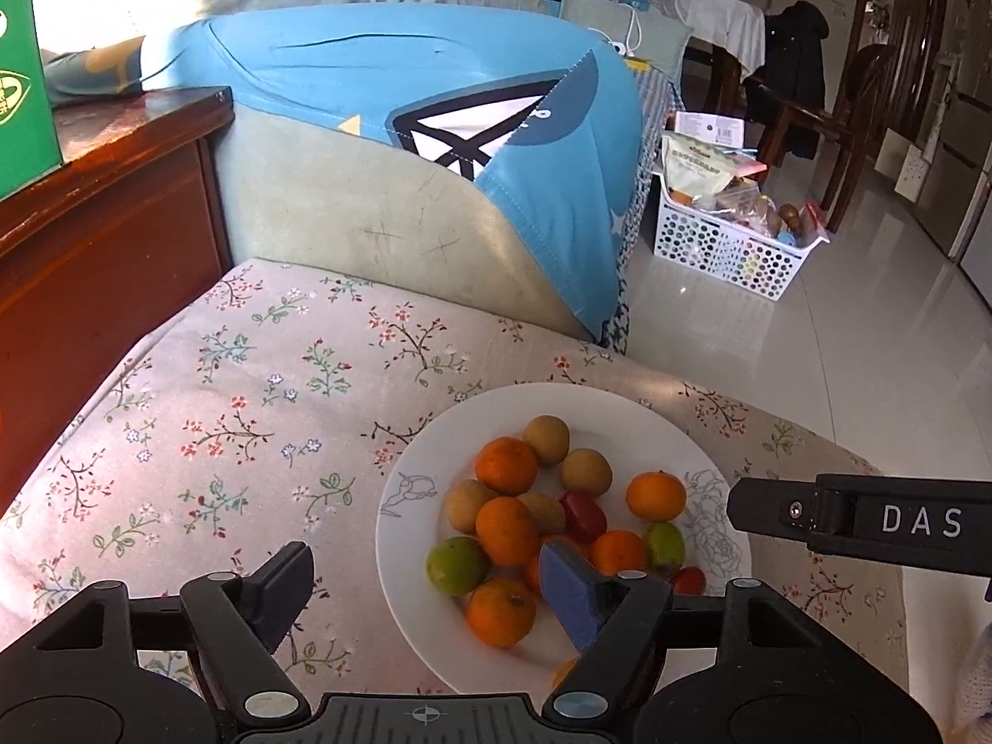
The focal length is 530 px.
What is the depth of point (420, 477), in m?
0.284
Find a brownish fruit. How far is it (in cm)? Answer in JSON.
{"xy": [550, 437], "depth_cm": 28.6}
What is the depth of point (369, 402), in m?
0.335
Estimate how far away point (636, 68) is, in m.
1.224
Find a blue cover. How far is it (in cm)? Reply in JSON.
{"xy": [389, 64], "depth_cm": 28.1}
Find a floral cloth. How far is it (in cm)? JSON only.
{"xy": [256, 424], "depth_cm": 32.2}
